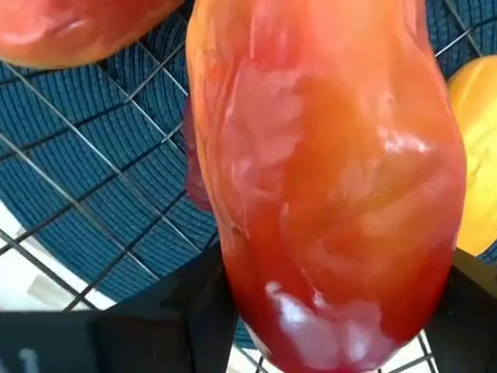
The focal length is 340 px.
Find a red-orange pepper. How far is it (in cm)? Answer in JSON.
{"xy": [330, 143], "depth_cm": 5.9}
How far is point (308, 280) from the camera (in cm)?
6.7
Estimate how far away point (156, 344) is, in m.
0.051
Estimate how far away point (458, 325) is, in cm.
7.3
